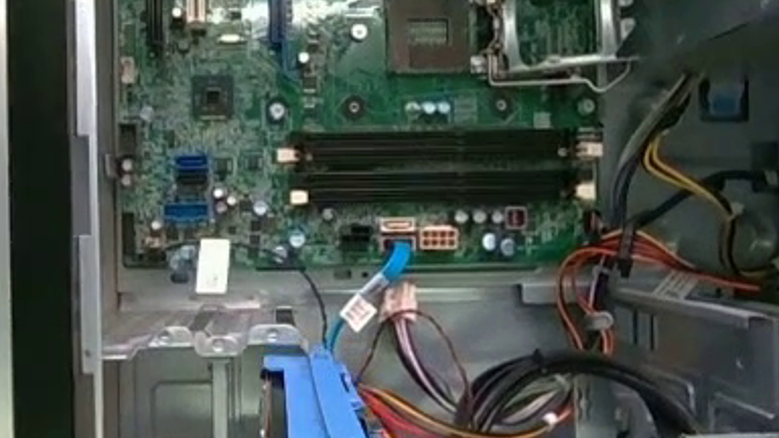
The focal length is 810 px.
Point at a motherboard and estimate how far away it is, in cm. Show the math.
Pixel: (353, 19)
Opposite edges: (118, 29), (605, 29)
Size in the image = 605 − 118 = 487 px
Real size ≈ 24.3 cm
Distance from the camera = focal length × real size ÷ size in the image = 810 × 24.3 ÷ 487 = 40.4 cm
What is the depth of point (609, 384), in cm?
36.3
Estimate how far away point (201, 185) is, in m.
0.401
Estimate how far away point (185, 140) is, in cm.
40.5
